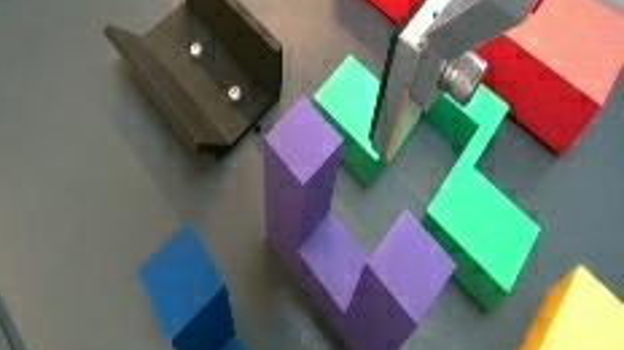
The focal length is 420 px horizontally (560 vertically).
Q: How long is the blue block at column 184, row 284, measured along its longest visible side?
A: around 2.4 in
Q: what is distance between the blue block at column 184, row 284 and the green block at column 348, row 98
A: around 7.0 in
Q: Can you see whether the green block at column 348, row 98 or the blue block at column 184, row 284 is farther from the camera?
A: the green block
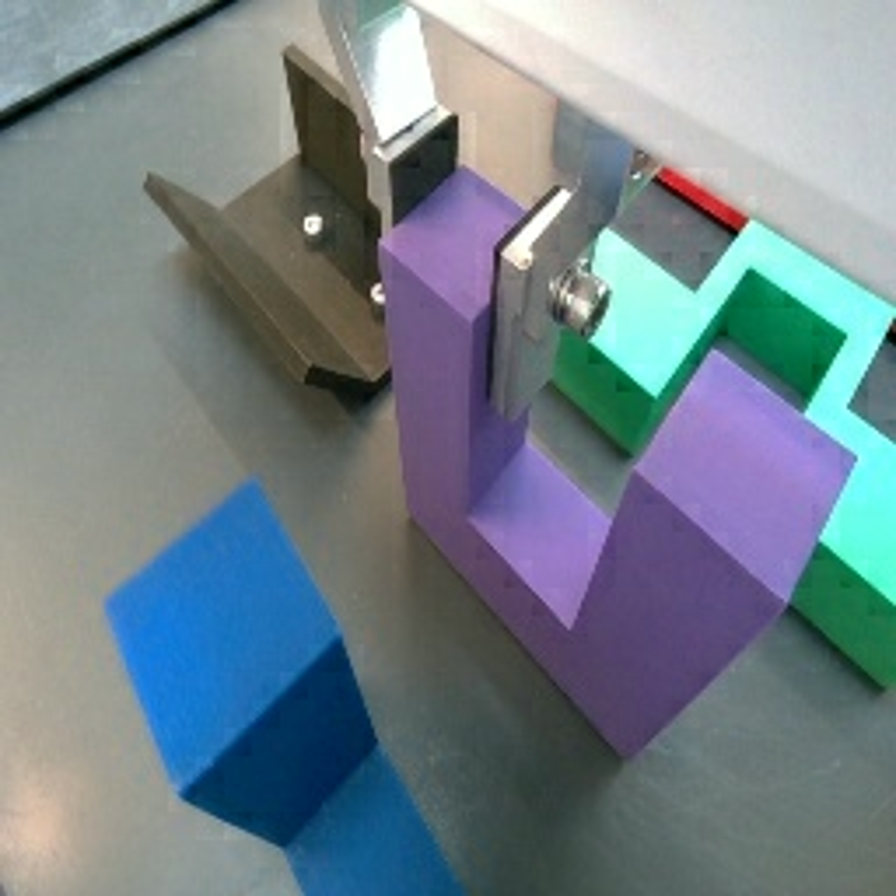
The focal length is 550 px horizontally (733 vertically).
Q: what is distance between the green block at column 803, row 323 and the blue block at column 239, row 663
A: around 9.1 in
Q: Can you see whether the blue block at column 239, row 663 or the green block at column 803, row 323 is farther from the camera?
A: the green block
